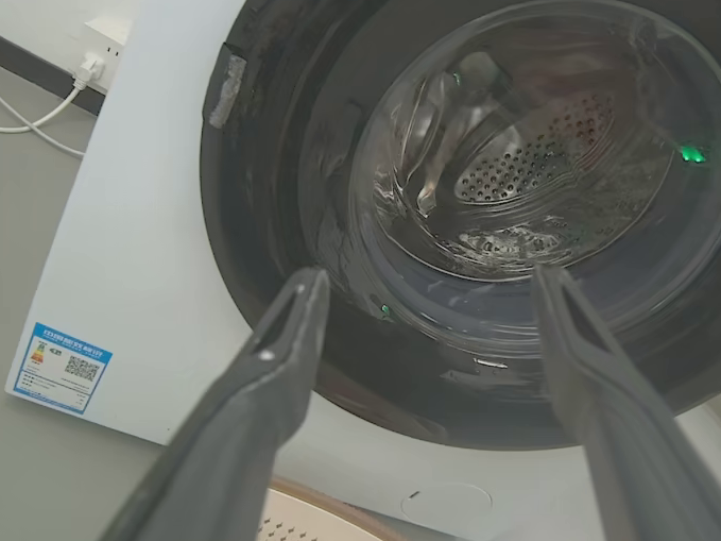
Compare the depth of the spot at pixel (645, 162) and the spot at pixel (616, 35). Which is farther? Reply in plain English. Probably the spot at pixel (645, 162).
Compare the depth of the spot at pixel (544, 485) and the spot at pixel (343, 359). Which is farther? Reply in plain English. Probably the spot at pixel (544, 485).
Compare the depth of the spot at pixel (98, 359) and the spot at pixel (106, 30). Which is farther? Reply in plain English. Probably the spot at pixel (106, 30).
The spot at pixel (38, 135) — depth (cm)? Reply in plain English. I'd say 95.8 centimetres.
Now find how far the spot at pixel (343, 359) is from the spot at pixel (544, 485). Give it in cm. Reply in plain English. 35.9 centimetres or so.
